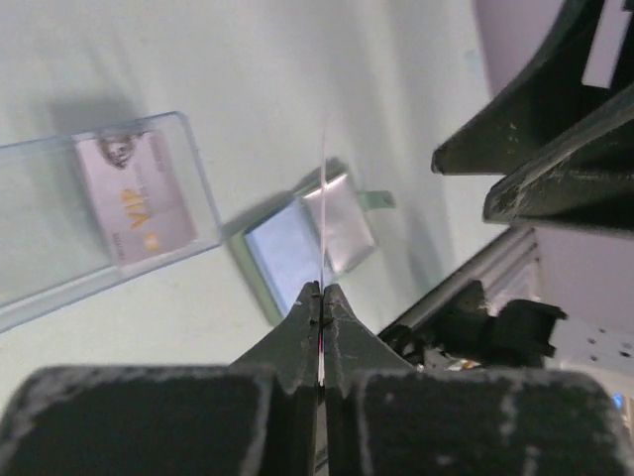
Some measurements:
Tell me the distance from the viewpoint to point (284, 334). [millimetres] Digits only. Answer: 98
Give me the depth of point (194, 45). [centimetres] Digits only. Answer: 35.4
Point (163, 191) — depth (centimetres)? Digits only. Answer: 31.1
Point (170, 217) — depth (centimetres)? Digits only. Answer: 31.5
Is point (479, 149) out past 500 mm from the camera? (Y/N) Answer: N.
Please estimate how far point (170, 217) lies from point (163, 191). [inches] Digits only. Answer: 0.8
